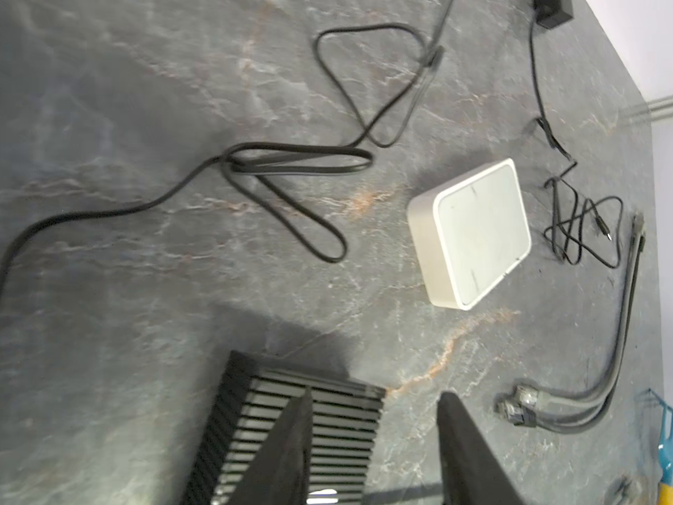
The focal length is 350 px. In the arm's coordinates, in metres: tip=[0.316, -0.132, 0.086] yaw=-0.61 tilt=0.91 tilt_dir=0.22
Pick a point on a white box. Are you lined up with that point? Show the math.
White box: pixel (470, 227)
Spot straight below the gripper: (281, 382)
Gap right in the picture ≈ 0.128 m
Gap up in the picture ≈ 0.064 m
Picture right, in the arm's axes = (cos(yaw), sin(yaw)) = (cos(-0.61), sin(-0.61)) = (0.820, -0.573)
Picture up, in the arm's axes = (-sin(yaw), cos(yaw)) = (0.573, 0.820)
Move = gap right × picture right + gap up × picture up = 0.128 × (0.820, -0.573) + 0.064 × (0.573, 0.820) = (0.142, -0.021) m
Target = tip + move = (0.316, -0.132) + (0.142, -0.021) = (0.458, -0.153) m
Length of the move = √(0.142² + (-0.021)²) = 0.144 m
Lined up (within 0.02 m)? 0.144 ≥ 0.02, so no
